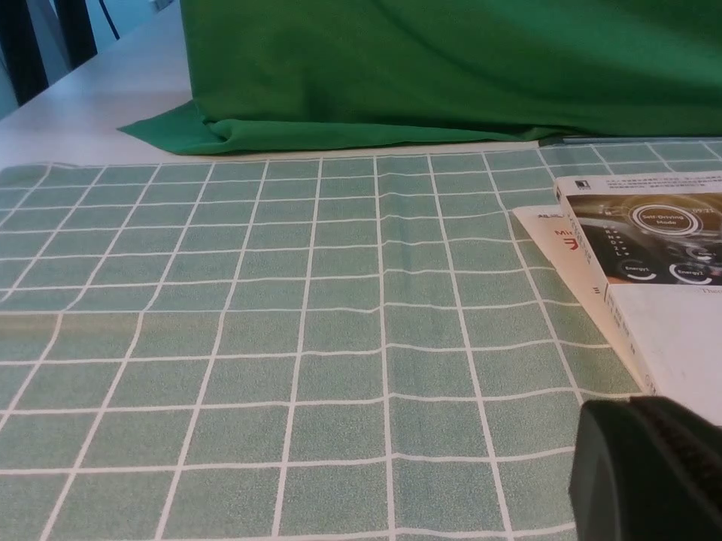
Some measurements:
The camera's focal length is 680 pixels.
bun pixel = not in this picture
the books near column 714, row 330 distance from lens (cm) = 30.8
